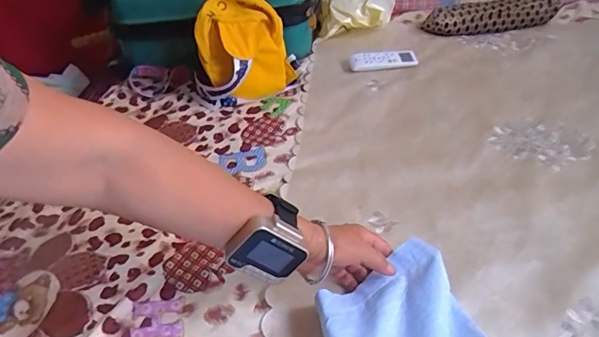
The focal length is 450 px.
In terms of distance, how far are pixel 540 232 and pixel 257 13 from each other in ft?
1.871

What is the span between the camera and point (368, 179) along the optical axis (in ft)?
2.258

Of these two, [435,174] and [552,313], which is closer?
[552,313]

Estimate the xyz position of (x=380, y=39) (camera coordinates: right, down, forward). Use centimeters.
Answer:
(17.4, -27.5, 96.1)

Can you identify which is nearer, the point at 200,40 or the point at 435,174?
the point at 435,174

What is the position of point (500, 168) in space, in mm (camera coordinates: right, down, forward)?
(301, 0, 661)

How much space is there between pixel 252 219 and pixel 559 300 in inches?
13.67

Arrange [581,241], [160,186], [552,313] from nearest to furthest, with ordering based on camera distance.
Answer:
[160,186], [552,313], [581,241]

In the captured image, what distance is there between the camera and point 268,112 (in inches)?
32.06

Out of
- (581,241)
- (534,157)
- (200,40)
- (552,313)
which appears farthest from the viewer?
(200,40)

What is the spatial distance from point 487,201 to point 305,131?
331 mm

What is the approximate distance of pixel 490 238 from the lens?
1.853 feet

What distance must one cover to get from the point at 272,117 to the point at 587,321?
1.820 ft

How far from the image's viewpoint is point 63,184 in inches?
13.02

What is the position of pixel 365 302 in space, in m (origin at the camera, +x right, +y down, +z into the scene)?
(0.072, 0.144, 0.483)

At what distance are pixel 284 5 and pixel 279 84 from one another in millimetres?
166

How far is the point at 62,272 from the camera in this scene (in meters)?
0.590

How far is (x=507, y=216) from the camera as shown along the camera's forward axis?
58.7 centimetres

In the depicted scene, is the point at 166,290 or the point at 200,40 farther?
the point at 200,40

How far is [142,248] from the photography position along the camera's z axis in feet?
1.988

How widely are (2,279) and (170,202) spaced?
0.379 metres

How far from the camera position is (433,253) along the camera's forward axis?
1.632 feet

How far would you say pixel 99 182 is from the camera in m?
0.347
